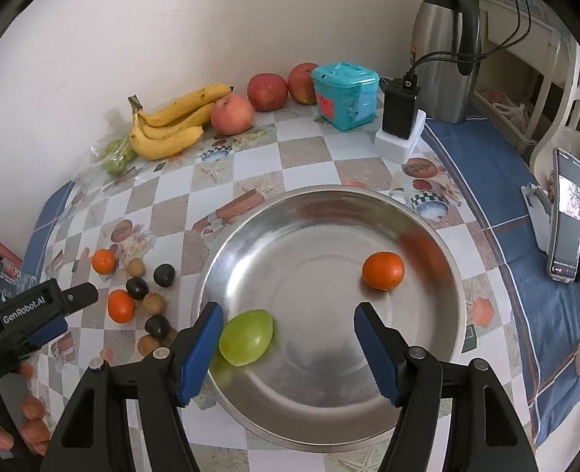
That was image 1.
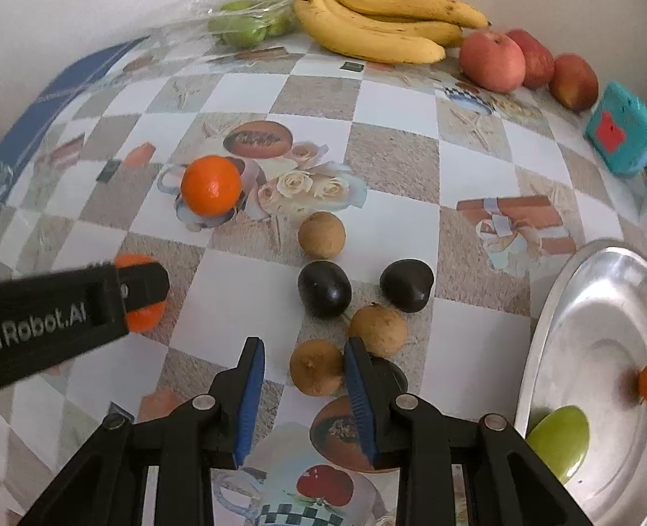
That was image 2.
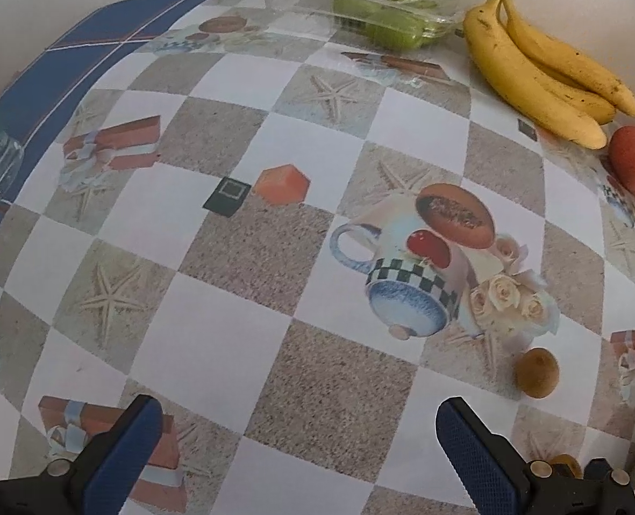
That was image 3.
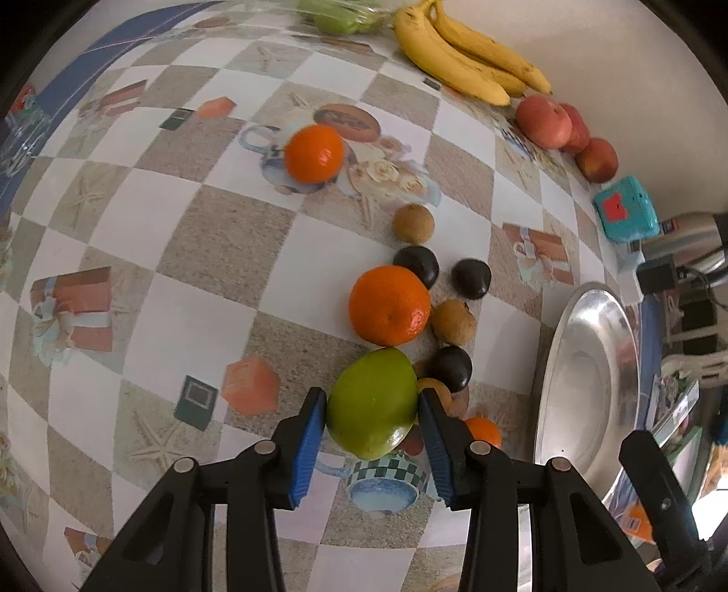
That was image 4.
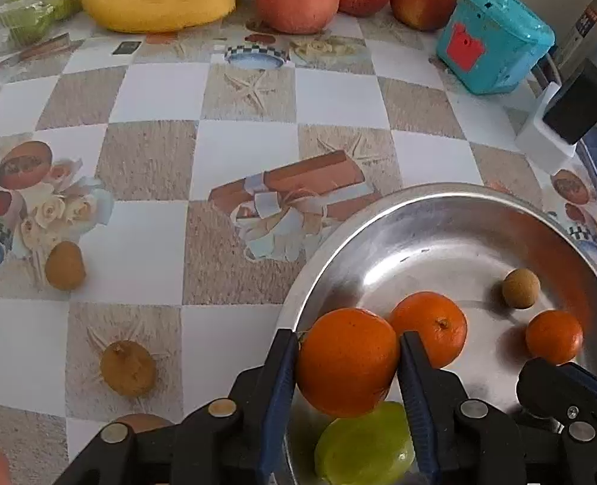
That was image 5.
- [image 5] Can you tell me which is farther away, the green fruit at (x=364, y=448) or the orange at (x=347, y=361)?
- The green fruit
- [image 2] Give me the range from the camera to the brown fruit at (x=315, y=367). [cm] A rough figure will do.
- About 12 centimeters
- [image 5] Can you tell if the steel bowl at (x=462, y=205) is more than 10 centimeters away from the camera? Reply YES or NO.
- YES
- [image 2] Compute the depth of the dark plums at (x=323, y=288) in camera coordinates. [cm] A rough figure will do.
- About 13 centimeters
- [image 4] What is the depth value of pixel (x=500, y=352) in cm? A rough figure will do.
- About 18 centimeters
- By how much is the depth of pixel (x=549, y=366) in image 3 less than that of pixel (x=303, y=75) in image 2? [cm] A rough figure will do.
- 11 centimeters
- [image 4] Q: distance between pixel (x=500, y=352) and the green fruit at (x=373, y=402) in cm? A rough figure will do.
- About 11 centimeters
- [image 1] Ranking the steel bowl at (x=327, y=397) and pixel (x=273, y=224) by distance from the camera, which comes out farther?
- Pixel (x=273, y=224)
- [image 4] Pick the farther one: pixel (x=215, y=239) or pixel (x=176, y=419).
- Pixel (x=215, y=239)
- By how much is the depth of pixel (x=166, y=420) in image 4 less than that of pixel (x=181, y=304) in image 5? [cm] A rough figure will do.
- 7 centimeters
